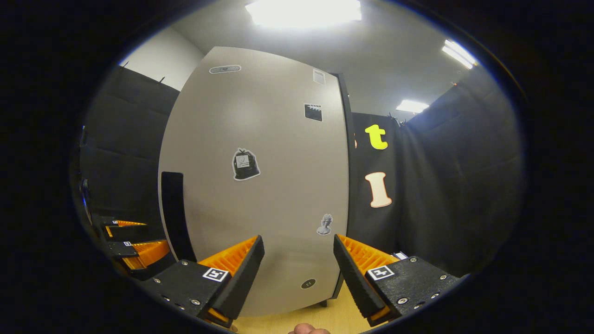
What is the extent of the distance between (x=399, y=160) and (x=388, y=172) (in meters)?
0.20

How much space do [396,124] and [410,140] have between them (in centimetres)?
34.7

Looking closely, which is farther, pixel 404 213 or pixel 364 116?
pixel 364 116

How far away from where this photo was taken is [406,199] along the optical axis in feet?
2.87

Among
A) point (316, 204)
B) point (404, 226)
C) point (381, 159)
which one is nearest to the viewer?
point (316, 204)

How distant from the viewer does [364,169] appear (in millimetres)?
1039

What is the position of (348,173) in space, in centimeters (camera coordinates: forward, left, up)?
(30.8, -11.1, -0.7)

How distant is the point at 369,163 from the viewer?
1060 mm

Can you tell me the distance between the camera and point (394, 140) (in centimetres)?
114.6

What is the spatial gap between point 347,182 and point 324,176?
0.07 meters

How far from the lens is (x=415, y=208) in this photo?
77.7 cm

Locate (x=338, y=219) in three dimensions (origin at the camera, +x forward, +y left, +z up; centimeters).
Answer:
(27.9, -8.3, -11.3)

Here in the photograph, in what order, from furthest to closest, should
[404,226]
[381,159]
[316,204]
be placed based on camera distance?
[381,159], [404,226], [316,204]

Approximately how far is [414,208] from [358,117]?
106.0 cm

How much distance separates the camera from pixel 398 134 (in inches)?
45.15

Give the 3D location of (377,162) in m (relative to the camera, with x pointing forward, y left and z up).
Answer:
(1.061, -0.638, 0.072)

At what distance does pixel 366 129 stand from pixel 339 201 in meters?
1.19

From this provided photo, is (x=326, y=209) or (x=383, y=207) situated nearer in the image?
(x=326, y=209)

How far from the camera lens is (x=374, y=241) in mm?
812

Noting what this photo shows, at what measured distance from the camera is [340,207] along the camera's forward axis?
28.5 cm

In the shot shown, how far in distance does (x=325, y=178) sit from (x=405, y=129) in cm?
131.1

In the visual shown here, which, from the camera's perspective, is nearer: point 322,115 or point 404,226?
point 322,115

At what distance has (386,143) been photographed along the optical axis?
113.9 centimetres
